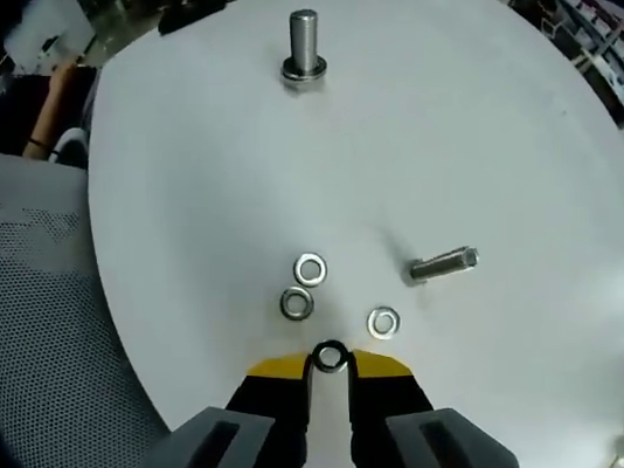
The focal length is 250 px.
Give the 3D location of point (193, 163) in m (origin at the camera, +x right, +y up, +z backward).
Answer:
(-0.084, 0.051, -0.157)

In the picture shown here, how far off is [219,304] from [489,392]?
19.1cm

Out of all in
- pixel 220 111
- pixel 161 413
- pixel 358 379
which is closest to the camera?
pixel 358 379

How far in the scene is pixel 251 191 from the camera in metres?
0.150

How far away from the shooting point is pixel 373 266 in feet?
0.451

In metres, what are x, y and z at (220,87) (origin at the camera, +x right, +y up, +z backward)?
(-0.080, 0.128, -0.178)

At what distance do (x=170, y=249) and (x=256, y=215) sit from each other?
63mm

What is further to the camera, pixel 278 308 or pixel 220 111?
pixel 220 111

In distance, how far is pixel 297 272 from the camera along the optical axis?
13.7 cm

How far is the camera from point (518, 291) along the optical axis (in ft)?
0.427

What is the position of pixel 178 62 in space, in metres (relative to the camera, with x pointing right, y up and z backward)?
(-0.150, 0.191, -0.195)

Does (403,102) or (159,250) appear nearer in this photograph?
(159,250)

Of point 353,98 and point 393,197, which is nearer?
point 393,197

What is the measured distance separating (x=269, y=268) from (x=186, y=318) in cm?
6.2

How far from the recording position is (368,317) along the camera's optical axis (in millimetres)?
130

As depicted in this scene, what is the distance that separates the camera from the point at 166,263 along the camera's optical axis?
13.9 centimetres

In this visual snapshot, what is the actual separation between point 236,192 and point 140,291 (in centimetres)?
9.5

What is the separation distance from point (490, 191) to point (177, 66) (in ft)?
1.058

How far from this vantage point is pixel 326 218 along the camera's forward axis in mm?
145

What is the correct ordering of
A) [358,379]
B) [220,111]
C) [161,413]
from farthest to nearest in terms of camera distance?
[220,111] > [161,413] > [358,379]

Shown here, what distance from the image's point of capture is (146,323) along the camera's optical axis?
0.424 ft

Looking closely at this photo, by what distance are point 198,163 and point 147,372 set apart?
15.0 cm

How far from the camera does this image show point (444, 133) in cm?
16.2
